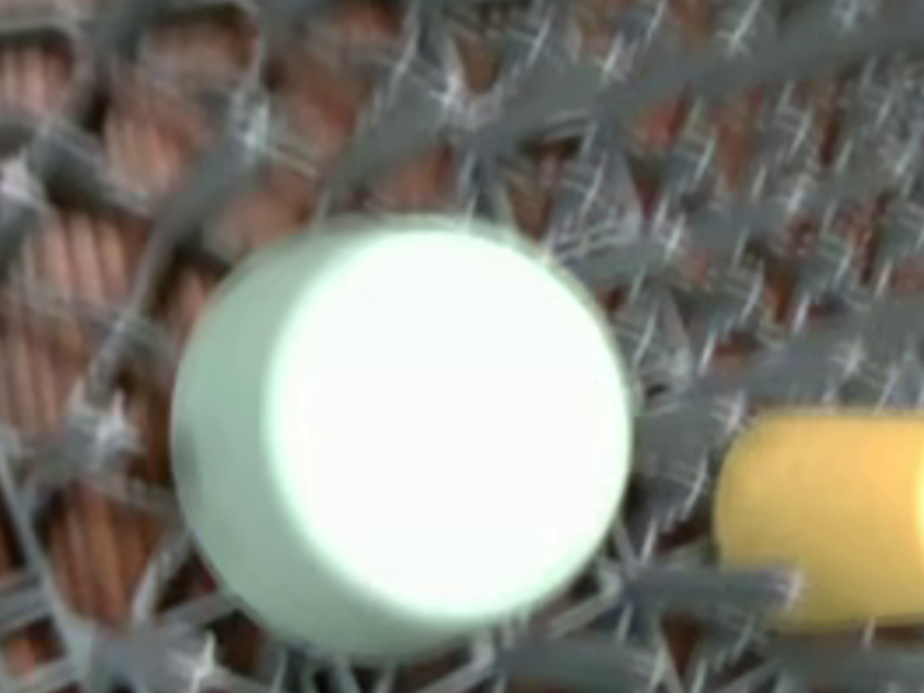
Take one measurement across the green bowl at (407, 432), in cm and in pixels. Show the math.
True span ≈ 11.3 cm
Edges: (183, 519), (613, 341)
Span in pixels = √((613 - 183)² + (519 - 341)²) = 465 px
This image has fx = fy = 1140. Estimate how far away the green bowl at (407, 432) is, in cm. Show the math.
Depth = focal length · true span / span in pixels = 1140 · 11.3 / 465 = 27.7 cm
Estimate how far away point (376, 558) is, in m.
0.25
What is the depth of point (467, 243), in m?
0.28
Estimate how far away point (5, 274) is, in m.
0.29
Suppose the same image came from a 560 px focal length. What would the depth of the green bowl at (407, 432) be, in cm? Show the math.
Depth = focal length · true span / span in pixels = 560 · 11.3 / 465 = 13.6 cm
